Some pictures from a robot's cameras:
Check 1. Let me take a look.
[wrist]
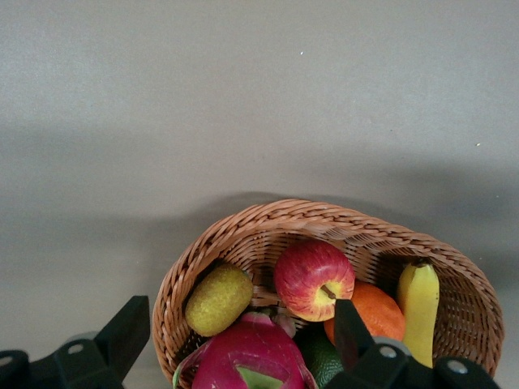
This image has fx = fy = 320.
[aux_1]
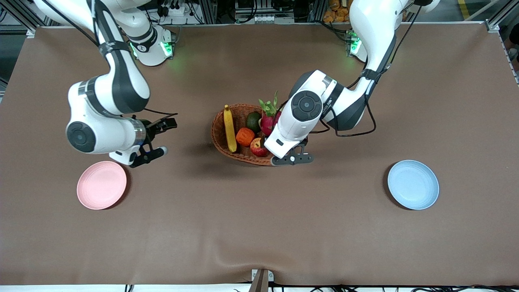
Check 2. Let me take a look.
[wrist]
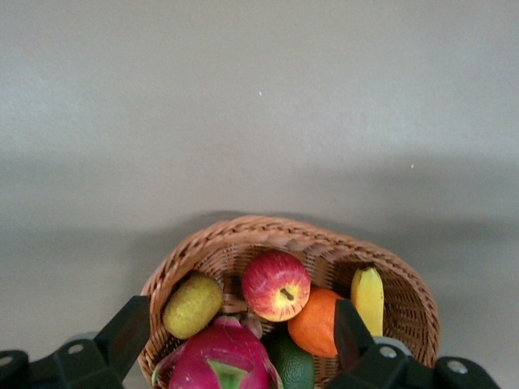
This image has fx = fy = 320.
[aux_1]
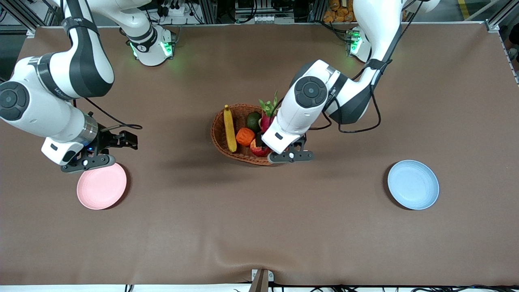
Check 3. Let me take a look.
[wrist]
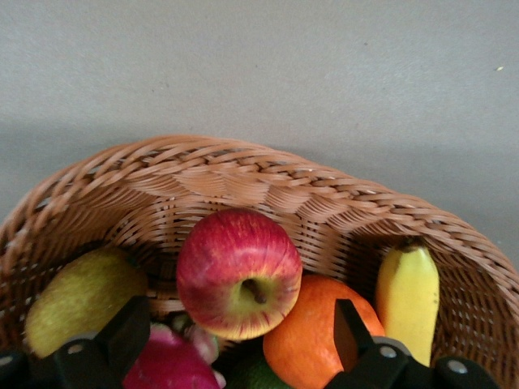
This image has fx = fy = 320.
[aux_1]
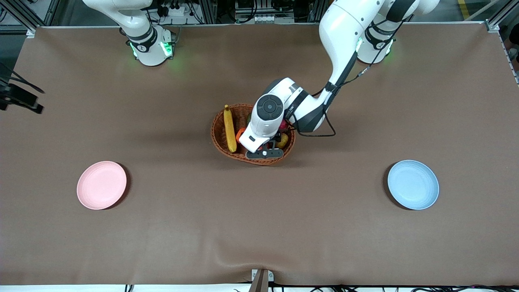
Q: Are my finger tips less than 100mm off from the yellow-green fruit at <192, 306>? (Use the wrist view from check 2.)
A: No.
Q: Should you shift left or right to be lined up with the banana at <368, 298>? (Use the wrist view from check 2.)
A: Right.
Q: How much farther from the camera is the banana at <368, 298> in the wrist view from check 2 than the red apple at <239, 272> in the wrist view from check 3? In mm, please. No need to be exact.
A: 187mm.
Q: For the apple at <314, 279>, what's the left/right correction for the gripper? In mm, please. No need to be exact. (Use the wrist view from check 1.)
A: Right by 54mm.
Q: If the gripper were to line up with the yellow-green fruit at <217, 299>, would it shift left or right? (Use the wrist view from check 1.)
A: Left.
